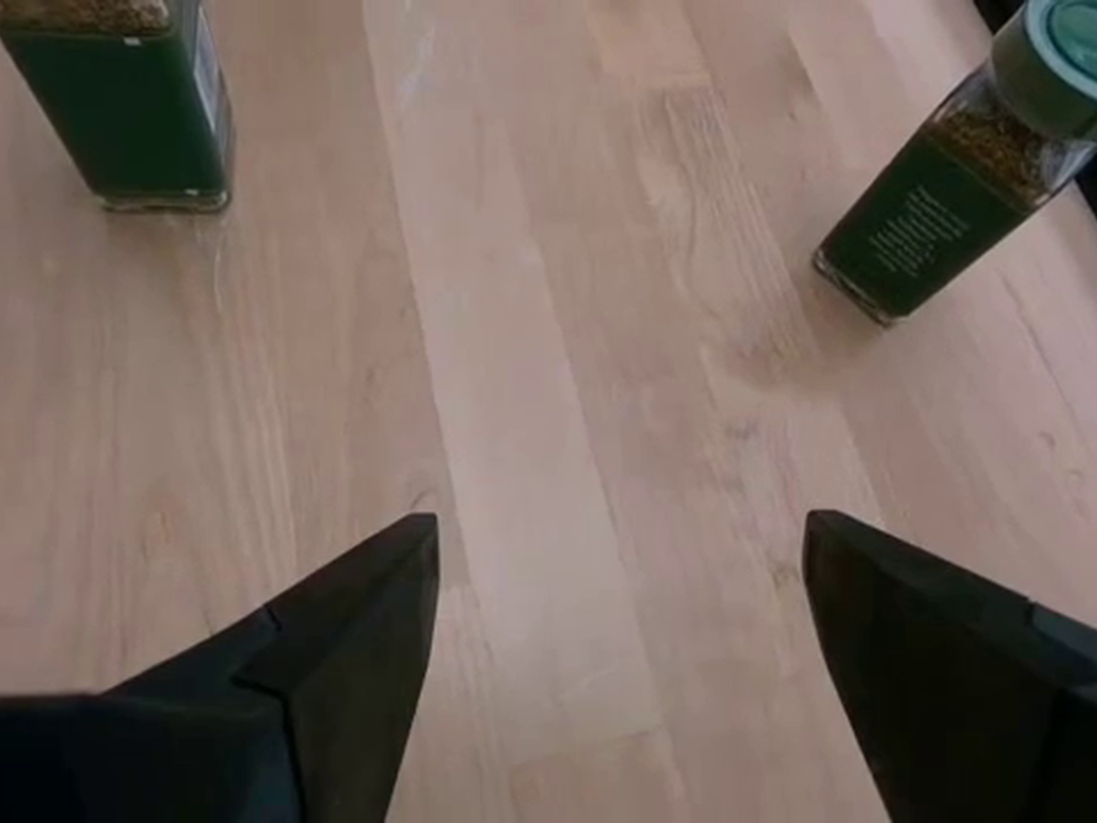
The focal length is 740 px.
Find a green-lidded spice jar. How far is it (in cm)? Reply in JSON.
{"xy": [1075, 76], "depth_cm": 18.6}
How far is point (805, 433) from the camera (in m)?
0.256
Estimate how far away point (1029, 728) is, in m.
0.063
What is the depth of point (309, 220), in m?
0.254
